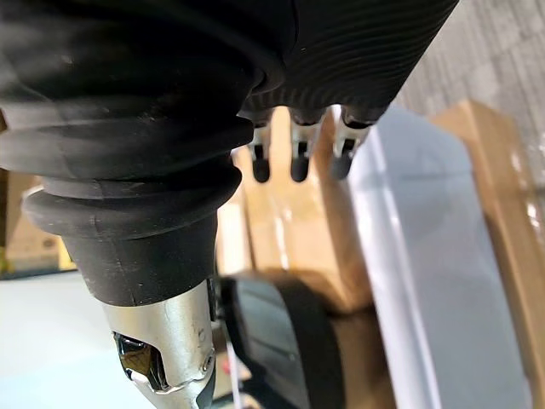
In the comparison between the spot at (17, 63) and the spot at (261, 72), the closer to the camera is the spot at (17, 63).
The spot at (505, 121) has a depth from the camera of 496 millimetres.
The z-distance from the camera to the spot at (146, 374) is 86 millimetres.
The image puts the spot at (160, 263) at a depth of 73 millimetres.
